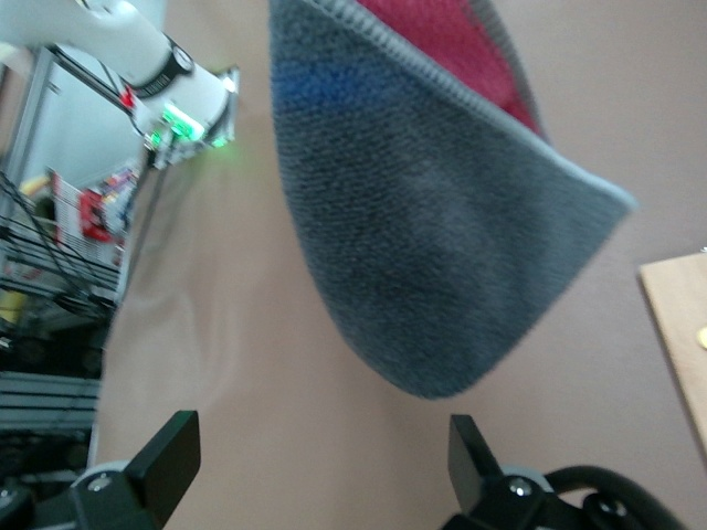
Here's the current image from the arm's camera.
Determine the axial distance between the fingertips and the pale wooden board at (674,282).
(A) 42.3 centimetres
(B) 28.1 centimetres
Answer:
(B)
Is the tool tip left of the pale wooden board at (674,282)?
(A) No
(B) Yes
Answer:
(B)
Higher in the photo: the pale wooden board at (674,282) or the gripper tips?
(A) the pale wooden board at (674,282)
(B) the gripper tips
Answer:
(A)
